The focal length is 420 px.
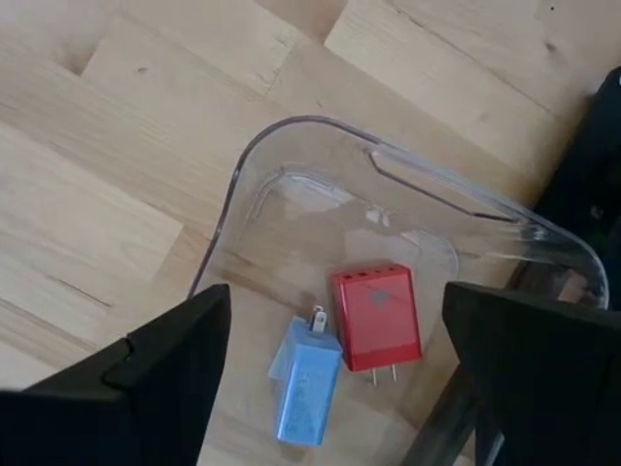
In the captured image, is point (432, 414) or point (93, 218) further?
point (432, 414)

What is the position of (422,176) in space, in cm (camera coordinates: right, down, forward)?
(7.4, -3.8, 28.1)

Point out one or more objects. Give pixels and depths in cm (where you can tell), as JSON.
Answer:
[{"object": "clear tray", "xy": [278, 168]}, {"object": "red charger", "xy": [377, 317], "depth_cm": 25.5}]

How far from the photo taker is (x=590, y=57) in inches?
11.43

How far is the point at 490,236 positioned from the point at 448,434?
0.135 metres

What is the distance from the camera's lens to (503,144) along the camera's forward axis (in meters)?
0.287

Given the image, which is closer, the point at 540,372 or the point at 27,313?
the point at 540,372

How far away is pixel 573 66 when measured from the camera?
0.289m

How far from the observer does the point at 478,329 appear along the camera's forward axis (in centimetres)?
9.0

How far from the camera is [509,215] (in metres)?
0.289

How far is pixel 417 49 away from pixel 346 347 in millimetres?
196

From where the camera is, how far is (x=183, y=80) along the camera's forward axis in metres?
0.257

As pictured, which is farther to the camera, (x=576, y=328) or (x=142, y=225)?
(x=142, y=225)

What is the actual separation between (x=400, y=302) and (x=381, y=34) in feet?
0.561

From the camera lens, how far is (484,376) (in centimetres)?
8.9

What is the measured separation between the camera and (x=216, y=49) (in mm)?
258

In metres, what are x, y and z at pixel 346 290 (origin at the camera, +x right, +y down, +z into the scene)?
(0.021, 0.034, 0.252)

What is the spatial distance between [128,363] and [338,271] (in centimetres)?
21.9
